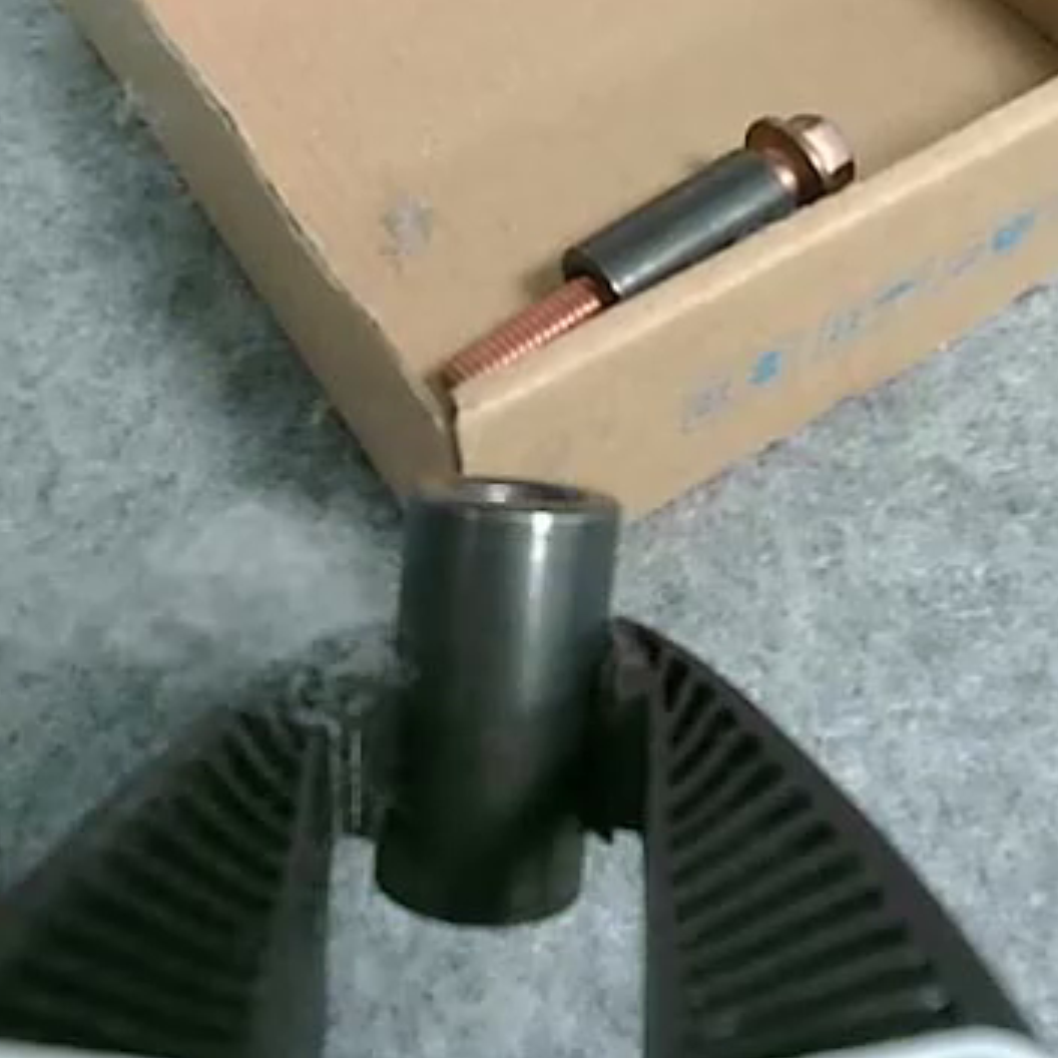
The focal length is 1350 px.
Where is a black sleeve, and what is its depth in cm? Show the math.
Pixel: (494, 686)
Opposite edges: (400, 691), (594, 715)
Size in pixels = sqrt((594 - 400)**2 + (715 - 691)**2) = 195 px
Actual size ~ 1.8 cm
Distance from the camera = focal length * actual size / size in pixels = 1350 * 1.8 / 195 = 12.5 cm
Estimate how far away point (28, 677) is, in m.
0.18
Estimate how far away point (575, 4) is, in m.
0.26
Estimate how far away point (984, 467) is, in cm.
20.3
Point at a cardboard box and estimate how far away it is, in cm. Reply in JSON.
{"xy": [305, 253], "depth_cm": 17.2}
